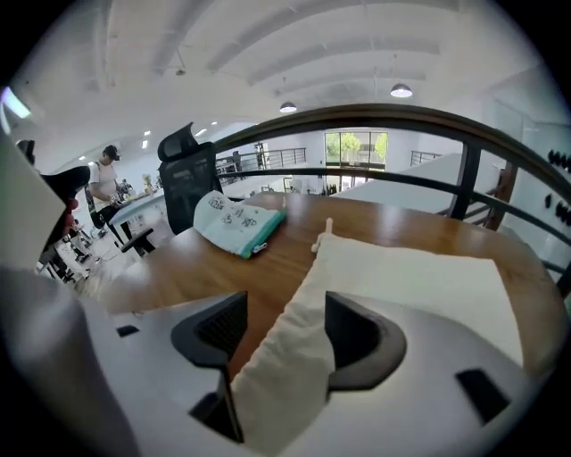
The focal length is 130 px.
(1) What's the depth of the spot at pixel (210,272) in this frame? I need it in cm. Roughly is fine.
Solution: The depth is 18 centimeters.
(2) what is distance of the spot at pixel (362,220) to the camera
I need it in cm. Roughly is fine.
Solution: 26 centimeters.
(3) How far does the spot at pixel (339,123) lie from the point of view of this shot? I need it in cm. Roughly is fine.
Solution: Its depth is about 38 centimeters.
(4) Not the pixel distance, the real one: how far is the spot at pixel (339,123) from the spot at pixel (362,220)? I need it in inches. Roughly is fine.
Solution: Looks like 14 inches.
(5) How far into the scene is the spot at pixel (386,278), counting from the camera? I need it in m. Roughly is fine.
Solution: About 0.13 meters.
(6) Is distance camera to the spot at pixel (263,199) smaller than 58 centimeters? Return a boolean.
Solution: true
